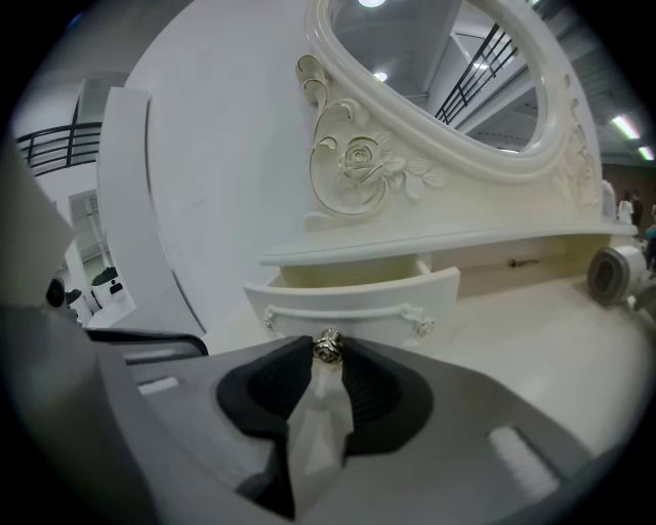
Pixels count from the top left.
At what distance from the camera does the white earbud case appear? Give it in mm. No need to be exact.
not in the image
What's the spatial distance between the spot at pixel 296,318 and the spot at pixel 373,172? Give it in mm. No need to be exact.
approximately 204 mm
For the spot at pixel 432,314 and the spot at pixel 398,211, whose distance to the camera is larger?
the spot at pixel 398,211
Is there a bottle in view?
no
Do you think the drawer or the spot at pixel 219,258 is closer to the camera?
the drawer
